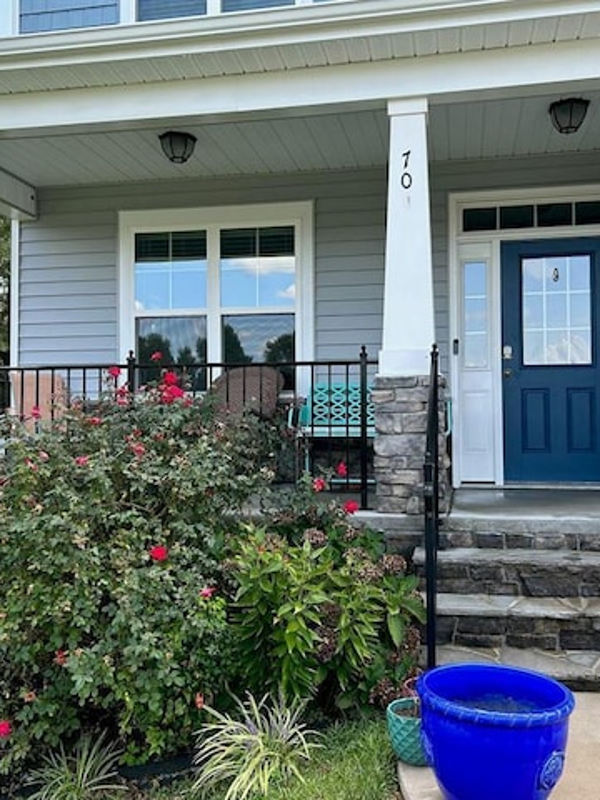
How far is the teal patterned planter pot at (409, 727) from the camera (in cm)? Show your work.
Opposite edges: (399, 698), (411, 766)
Real size ≈ 22.9 cm
Size in the image = √((411 − 399)² + (766 − 698)²) = 69 px
Focal length ≈ 700 px
Depth = focal length × real size ÷ size in the image = 700 × 22.9 ÷ 69 = 232.3 cm
